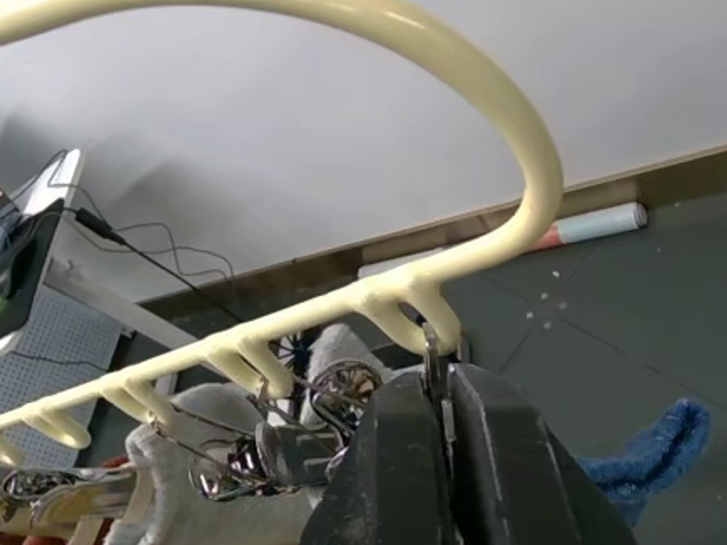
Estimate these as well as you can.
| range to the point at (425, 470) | 67mm |
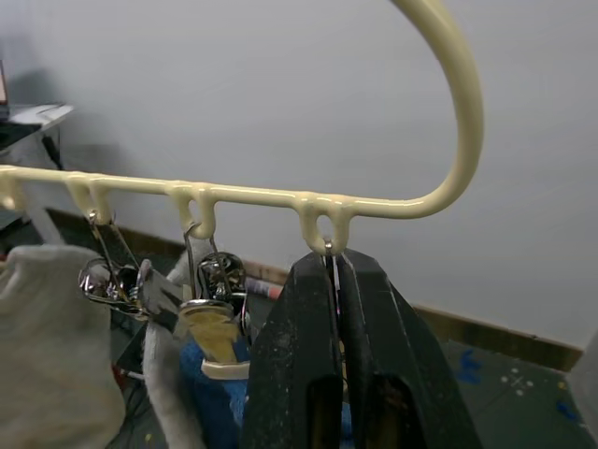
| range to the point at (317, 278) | 80mm |
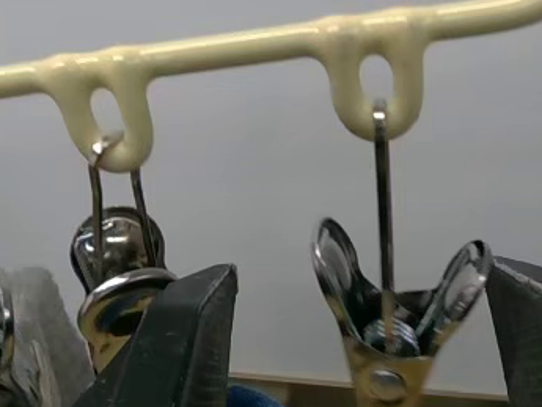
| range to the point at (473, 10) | 118mm |
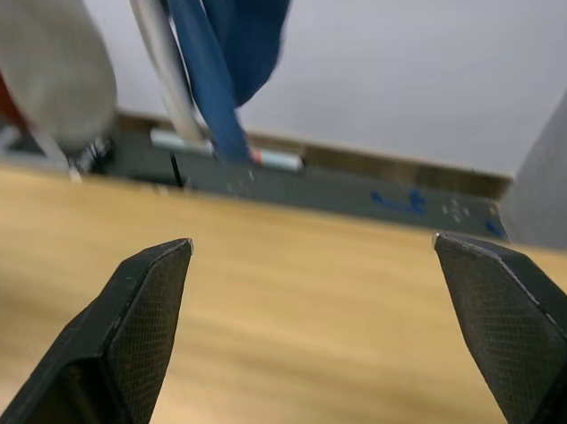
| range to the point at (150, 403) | 72mm |
